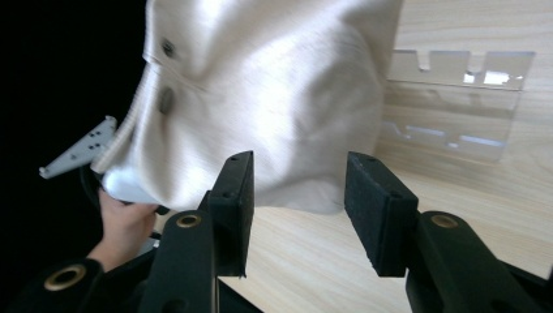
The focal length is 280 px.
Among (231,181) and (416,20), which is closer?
(231,181)

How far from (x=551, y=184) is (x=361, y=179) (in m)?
0.231

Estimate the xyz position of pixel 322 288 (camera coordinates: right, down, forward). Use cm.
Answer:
(5.2, 14.9, 31.6)

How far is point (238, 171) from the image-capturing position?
9.2cm

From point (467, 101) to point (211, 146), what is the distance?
0.782 ft

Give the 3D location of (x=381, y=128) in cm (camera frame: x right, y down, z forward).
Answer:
(11.4, -3.0, 30.7)

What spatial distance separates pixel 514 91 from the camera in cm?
24.4

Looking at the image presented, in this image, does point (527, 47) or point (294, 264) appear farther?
point (294, 264)

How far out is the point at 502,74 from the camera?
9.87 inches

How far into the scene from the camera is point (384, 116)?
1.008 feet

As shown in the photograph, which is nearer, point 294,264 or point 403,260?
point 403,260

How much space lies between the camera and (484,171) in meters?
0.249

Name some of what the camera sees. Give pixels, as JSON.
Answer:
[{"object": "white garment", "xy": [274, 98]}]

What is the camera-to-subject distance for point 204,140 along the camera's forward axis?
193mm

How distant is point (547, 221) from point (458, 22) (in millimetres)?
194

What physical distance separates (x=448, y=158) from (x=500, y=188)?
4.7cm

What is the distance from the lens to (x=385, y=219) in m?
0.076

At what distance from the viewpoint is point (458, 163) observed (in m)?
0.261
